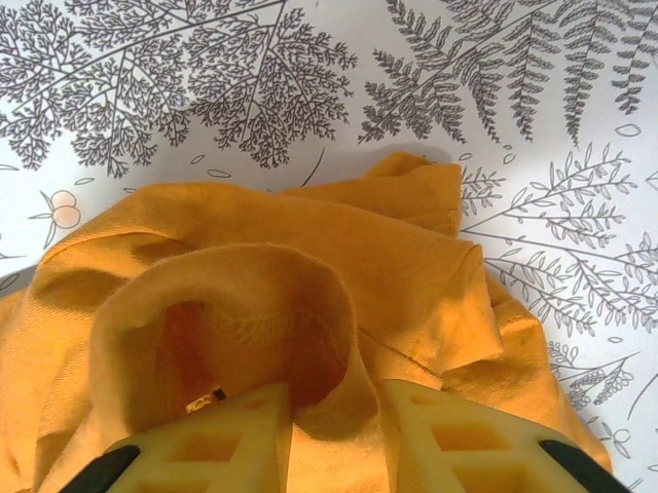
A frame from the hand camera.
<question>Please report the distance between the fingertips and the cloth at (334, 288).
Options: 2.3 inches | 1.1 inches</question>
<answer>1.1 inches</answer>
